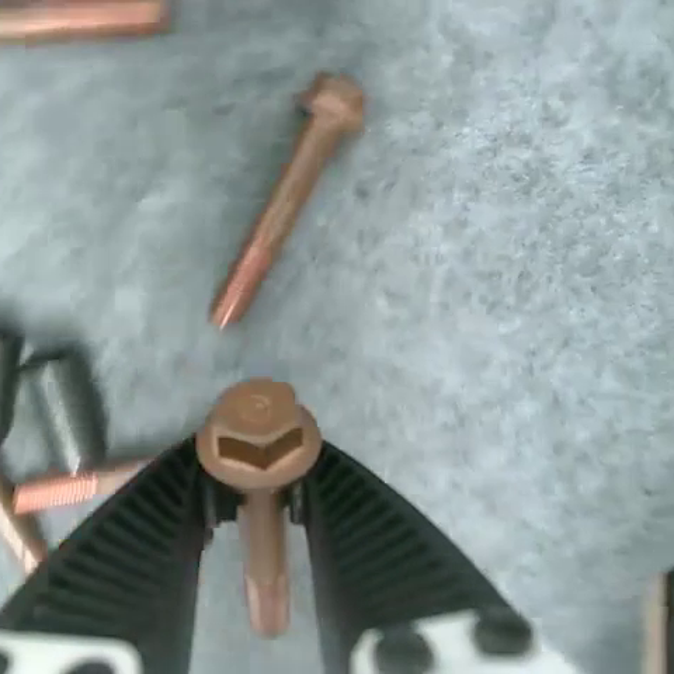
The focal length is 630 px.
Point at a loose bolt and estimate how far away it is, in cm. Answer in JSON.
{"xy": [285, 195], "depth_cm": 17.2}
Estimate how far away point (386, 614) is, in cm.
8.2
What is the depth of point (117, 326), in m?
0.19
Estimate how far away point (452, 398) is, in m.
0.20
